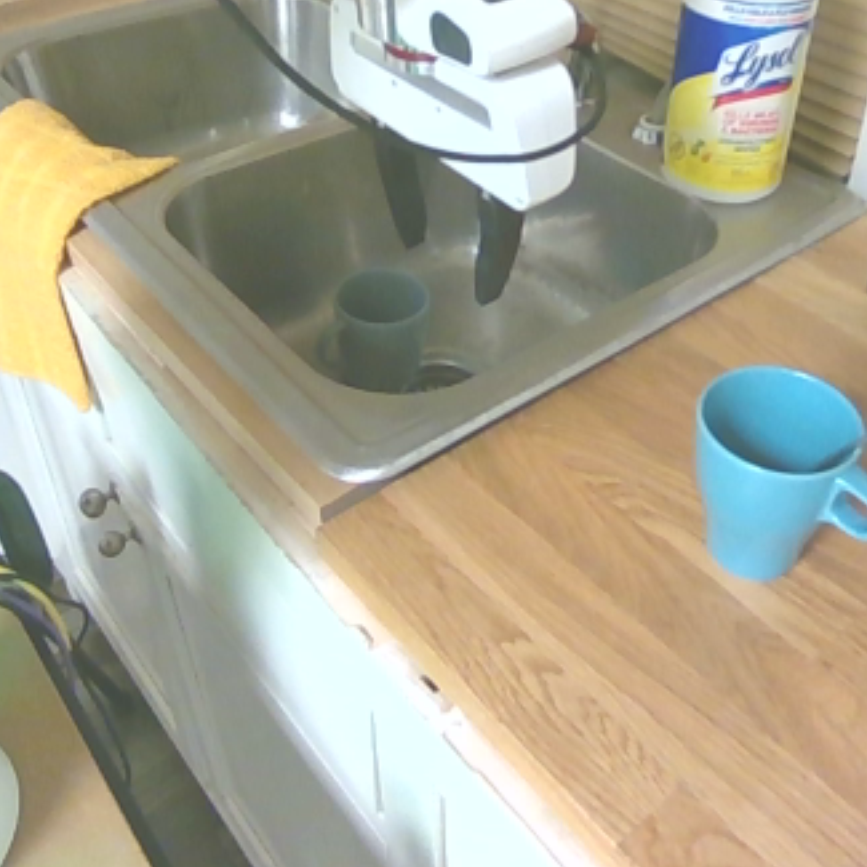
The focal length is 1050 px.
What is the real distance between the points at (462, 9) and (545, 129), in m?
0.074
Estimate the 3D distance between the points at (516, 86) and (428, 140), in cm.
9.9
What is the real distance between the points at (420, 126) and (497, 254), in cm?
8.9
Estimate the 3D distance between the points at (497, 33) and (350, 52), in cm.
16.3
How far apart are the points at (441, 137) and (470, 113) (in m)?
0.037
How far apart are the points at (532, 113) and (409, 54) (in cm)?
8.5
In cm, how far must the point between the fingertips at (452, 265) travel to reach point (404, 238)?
4.2
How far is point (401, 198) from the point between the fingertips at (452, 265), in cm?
5.5
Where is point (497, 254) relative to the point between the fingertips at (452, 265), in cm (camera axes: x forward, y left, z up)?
-6.0, -2.8, 0.4
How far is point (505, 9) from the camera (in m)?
0.528
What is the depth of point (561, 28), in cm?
53.3
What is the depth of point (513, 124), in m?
0.532
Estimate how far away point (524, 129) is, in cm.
53.6
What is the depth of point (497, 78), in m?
0.529
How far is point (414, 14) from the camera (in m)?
0.538
